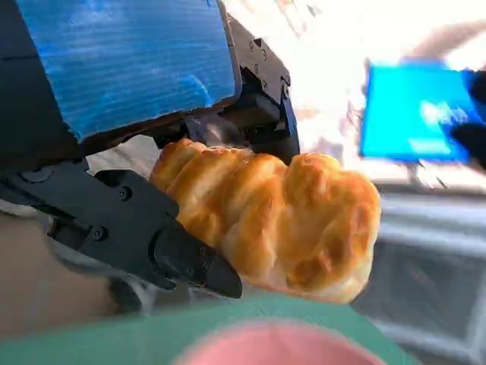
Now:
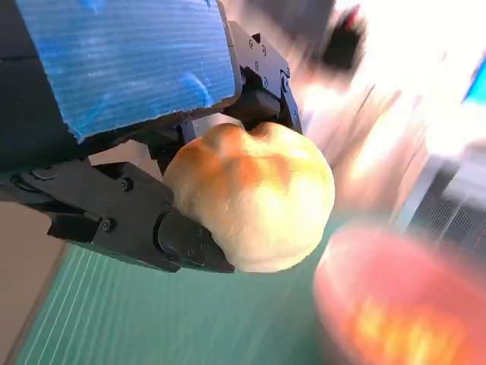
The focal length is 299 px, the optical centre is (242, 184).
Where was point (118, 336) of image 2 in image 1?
out of view
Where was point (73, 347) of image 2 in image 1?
out of view
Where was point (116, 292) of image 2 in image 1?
out of view
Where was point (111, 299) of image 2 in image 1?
out of view
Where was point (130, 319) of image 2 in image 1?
out of view
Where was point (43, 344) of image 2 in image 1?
out of view
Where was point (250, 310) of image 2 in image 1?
out of view
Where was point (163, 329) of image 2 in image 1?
out of view
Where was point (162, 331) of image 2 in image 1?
out of view
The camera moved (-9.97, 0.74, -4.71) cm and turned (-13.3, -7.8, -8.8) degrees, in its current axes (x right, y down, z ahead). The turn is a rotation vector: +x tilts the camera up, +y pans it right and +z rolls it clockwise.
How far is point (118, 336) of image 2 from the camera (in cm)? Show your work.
Same point in image 1: out of view, so can't triangulate
Depth by eye ≈ 29.6 cm
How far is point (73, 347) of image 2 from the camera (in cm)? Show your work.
Same point in image 1: out of view, so can't triangulate
Depth by eye ≈ 27.9 cm
